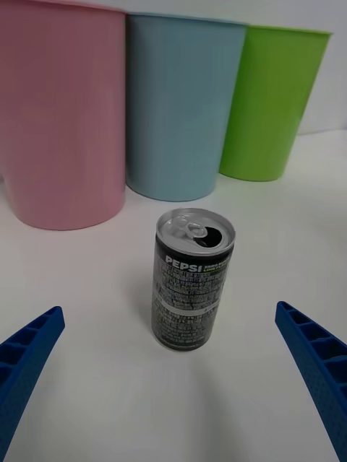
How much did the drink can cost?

Can't tell from the photo.

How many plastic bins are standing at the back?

There are three plastic bins at the back.

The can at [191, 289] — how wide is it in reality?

5.1 centimeters

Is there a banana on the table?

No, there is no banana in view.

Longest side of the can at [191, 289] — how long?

11.2 centimeters

